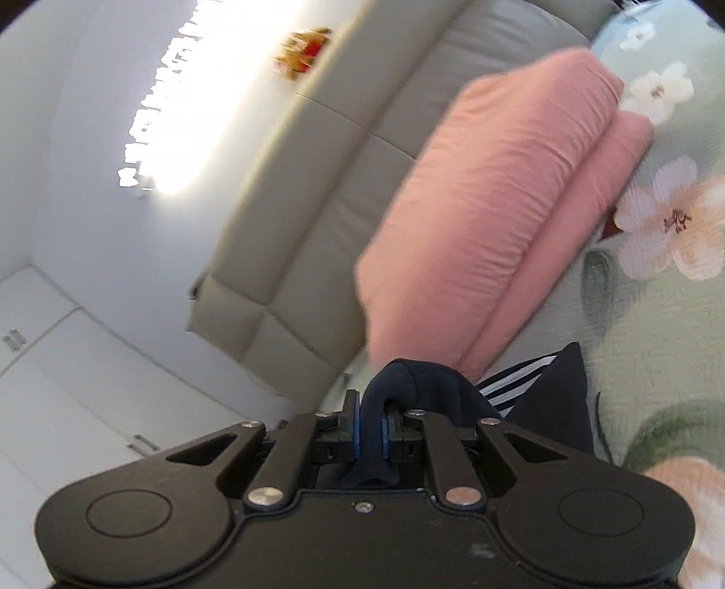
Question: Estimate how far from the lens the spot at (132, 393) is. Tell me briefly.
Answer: Estimated at 49.4 inches.

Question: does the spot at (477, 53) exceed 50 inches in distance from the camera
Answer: no

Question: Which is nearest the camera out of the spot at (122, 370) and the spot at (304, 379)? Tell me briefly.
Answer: Closer: the spot at (304, 379)

